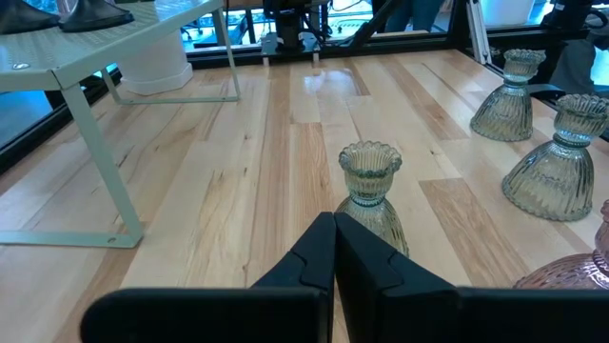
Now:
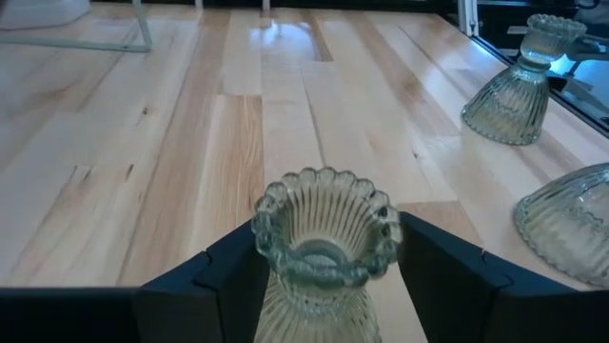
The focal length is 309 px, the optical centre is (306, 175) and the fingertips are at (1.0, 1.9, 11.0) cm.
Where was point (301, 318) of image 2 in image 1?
[361, 209]
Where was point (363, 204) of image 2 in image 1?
[386, 156]
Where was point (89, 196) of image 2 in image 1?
[225, 185]
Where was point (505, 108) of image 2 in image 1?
[502, 116]
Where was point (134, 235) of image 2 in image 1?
[256, 205]
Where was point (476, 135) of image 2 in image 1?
[481, 137]
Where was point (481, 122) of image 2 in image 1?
[485, 128]
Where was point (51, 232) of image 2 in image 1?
[210, 205]
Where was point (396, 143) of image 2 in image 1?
[418, 146]
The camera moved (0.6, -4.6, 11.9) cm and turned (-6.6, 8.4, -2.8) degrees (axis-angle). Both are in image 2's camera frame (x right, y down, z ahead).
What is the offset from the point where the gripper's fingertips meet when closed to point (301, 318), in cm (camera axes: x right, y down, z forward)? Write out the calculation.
Match in image 1: (361, 209)
Lens distortion: small
With the camera's turn undone = (361, 209) rotated by (6.6, -8.4, 2.8) degrees = (314, 174)
Disparity in y = 174 - 318 = -144 px
Pixels from centre = 174 - 175 = -1 px
Depth = (focal length * move down - pixels from centre * move ahead) / disparity = (309 * (-4.6) - (-1) * 11.9) / (-144) = (-1421.4 - (-11.9)) / (-144) = -1409.5 / (-144) = 9.8 cm
Right of the camera = (x - centre x) * depth / focal length = (301 - 306) * 9.8 / 309 = -0.2 cm
Down from the camera = (y - centre y) * depth / focal length = (318 - 175) * 9.8 / 309 = 4.5 cm
Offset = (right, down, depth) - fingertips = (-0.2, 4.5, 9.8) - (1.0, 1.9, 11.0) = (-1.2, 2.6, -1.2) cm
Would the fingertips close on that exact spot? no
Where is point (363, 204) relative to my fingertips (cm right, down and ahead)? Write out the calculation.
Match in image 1: (386, 156)
Lens distortion: small
With the camera's turn undone = (386, 156) rotated by (6.6, -8.4, 2.8) degrees = (341, 124)
Disparity in y = 124 - 204 = -80 px
Pixels from centre = 124 - 175 = -51 px
Depth = (focal length * move down - pixels from centre * move ahead) / disparity = (309 * (-4.6) - (-51) * 11.9) / (-80) = (-1421.4 - (-606.9)) / (-80) = -814.5 / (-80) = 10.2 cm
Right of the camera = (x - centre x) * depth / focal length = (363 - 306) * 10.2 / 309 = 1.9 cm
Down from the camera = (y - centre y) * depth / focal length = (204 - 175) * 10.2 / 309 = 1.0 cm
Offset = (right, down, depth) - fingertips = (1.9, 1.0, 10.2) - (1.0, 1.9, 11.0) = (0.9, -0.9, -0.8) cm
Would the fingertips close on that exact spot? maybe
